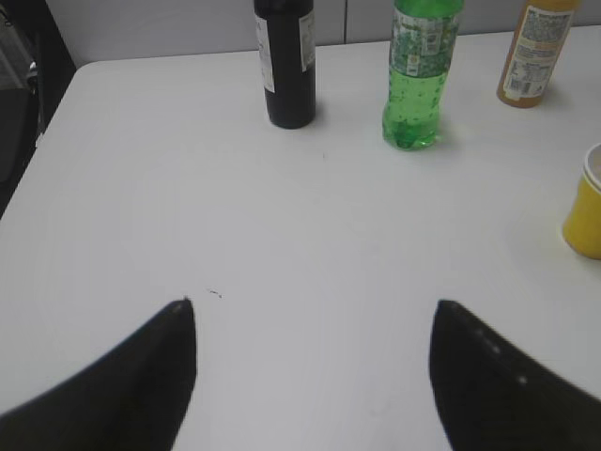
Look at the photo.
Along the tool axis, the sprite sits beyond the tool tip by 342mm.
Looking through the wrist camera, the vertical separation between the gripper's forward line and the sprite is 40mm up.
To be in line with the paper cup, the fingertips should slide 217mm to the right.
